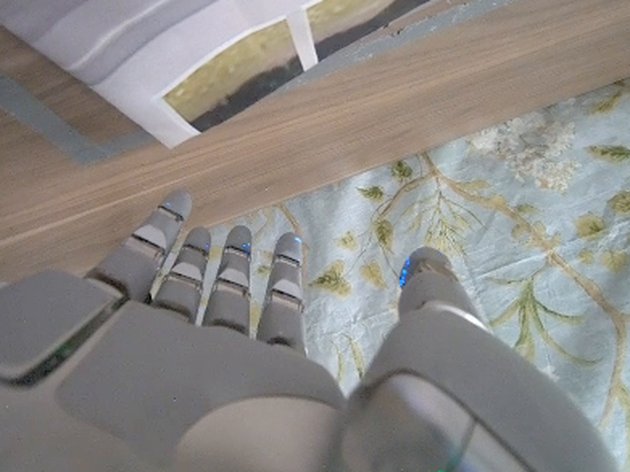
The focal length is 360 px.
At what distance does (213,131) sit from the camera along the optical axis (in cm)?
27.2

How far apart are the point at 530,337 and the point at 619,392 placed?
0.327 ft

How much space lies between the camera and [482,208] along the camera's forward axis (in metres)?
0.52

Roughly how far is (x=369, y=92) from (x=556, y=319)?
0.37 metres

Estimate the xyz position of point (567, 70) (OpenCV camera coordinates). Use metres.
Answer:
(0.273, -0.169, 0.448)

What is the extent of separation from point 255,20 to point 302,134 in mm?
163

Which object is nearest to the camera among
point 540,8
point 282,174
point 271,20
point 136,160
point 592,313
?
point 271,20

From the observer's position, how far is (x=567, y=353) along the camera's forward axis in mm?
488

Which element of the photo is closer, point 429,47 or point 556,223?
point 429,47

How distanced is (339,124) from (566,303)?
1.207ft

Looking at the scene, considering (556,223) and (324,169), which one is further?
(556,223)

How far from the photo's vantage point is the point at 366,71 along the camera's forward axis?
11.19 inches

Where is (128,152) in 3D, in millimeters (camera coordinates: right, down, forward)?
(-140, -58, 250)

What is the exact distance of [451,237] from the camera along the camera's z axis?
518 millimetres

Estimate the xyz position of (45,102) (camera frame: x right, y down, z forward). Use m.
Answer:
(-0.149, -0.069, 0.179)

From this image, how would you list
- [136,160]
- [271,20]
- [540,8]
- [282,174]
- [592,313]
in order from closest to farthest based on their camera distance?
[271,20], [136,160], [540,8], [282,174], [592,313]

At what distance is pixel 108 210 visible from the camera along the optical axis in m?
0.32

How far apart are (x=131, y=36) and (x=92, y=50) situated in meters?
0.02

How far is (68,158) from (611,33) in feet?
1.64

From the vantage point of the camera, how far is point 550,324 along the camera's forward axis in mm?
496

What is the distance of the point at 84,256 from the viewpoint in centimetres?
40.8

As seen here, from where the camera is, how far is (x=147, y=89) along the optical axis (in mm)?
179

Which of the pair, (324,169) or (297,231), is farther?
(297,231)
